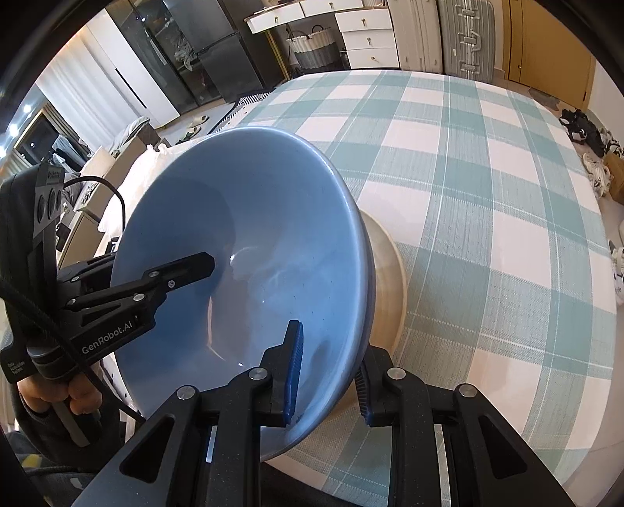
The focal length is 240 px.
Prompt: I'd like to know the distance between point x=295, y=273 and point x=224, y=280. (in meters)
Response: 0.070 meters

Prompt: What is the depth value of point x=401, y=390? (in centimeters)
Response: 6.7 centimeters

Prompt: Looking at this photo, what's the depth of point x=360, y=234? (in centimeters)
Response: 7.8 centimeters

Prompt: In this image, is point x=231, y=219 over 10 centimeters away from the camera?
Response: yes

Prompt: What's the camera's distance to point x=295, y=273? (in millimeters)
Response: 160 millimeters

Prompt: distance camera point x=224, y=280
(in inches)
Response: 7.4 inches

